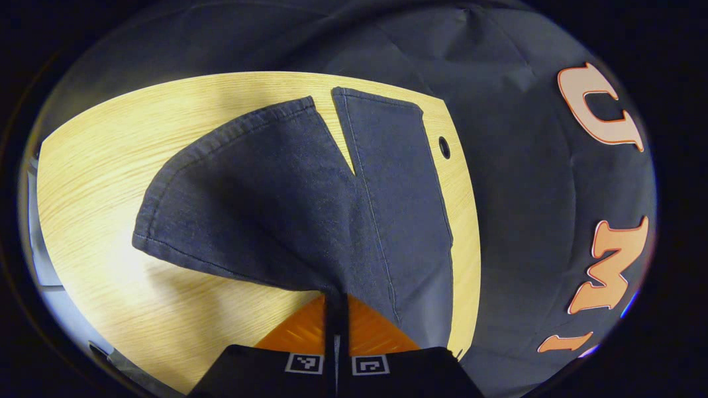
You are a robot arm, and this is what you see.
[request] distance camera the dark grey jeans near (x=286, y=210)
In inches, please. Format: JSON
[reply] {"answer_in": 6.8}
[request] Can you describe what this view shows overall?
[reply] A fisheye view looks down on a dark pair of denim trousers spread over a pale wood-grain board, with a gripper with orange fingers reaching in from the bottom edge. Black fabric surrounds the board, and large orange-pink letters lie on it at the right. The corners of the picture are black.
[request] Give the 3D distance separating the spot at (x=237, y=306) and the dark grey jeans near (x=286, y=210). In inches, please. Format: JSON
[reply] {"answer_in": 4.1}
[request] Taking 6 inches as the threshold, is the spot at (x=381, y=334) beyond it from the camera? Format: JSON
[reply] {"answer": false}
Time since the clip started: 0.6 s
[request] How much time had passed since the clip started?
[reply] 0.6 seconds
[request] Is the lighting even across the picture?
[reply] No, there is a bright glare on the left part of the wooden surface while the outer edges fall into darkness.
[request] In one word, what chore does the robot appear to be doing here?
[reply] Folding
